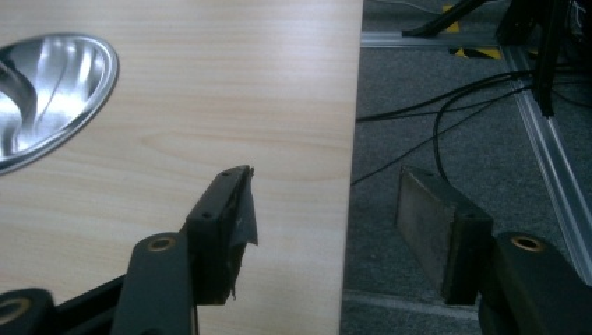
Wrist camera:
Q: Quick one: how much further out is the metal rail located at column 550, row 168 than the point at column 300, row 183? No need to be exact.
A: 28 inches
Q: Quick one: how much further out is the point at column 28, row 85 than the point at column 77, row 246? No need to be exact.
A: 3 inches
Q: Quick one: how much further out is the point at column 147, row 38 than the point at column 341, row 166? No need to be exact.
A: 4 inches
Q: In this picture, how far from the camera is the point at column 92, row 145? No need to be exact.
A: 8 inches
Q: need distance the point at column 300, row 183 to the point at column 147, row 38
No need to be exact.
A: 8 inches
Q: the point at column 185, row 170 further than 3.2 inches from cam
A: Yep
